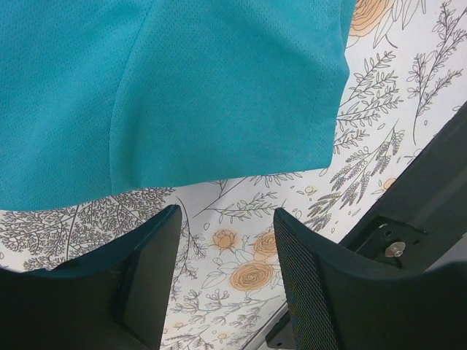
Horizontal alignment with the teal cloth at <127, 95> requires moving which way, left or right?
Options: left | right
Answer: left
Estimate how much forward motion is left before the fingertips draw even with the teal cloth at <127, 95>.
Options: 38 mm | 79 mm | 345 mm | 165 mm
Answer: 38 mm
